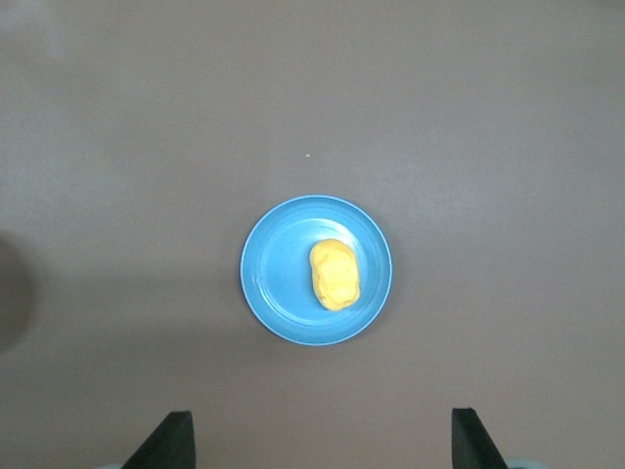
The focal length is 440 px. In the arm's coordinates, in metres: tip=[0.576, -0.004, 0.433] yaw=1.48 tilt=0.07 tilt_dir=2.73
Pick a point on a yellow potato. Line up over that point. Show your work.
Yellow potato: at (335, 271)
Where the gripper would land: (334, 289)
Gap right in the picture ≈ 0.001 m
Gap up in the picture ≈ 0.021 m
Picture right, in the arm's axes = (cos(yaw), sin(yaw)) = (cos(1.48), sin(1.48)) = (0.091, 0.996)
Picture up, in the arm's axes = (-sin(yaw), cos(yaw)) = (-0.996, 0.091)
Move = gap right · picture right + gap up · picture up = 0.001 · (0.091, 0.996) + 0.021 · (-0.996, 0.091) = (-0.021, 0.003) m
New position = tip + move = (0.576, -0.004) + (-0.021, 0.003) = (0.555, -0.001) m
Distance to move = √((-0.021)² + 0.003²) = 0.021 m
Already lined up (within 0.02 m)? 0.021 ≥ 0.02, so no
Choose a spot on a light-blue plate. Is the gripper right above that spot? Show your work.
Light-blue plate: at (283, 300)
Where the gripper would land: (334, 289)
Gap right in the picture ≈ -0.071 m
Gap up in the picture ≈ -0.019 m
Picture right, in the arm's axes = (cos(yaw), sin(yaw)) = (cos(1.48), sin(1.48)) = (0.091, 0.996)
Picture up, in the arm's axes = (-sin(yaw), cos(yaw)) = (-0.996, 0.091)
Move = gap right · picture right + gap up · picture up = -0.071 · (0.091, 0.996) + (-0.019) · (-0.996, 0.091) = (0.012, -0.072) m
New position = tip + move = (0.576, -0.004) + (0.012, -0.072) = (0.588, -0.076) m
Distance to move = √(0.012² + (-0.072)²) = 0.073 m
Lined up (within 0.02 m)? 0.073 ≥ 0.02, so no
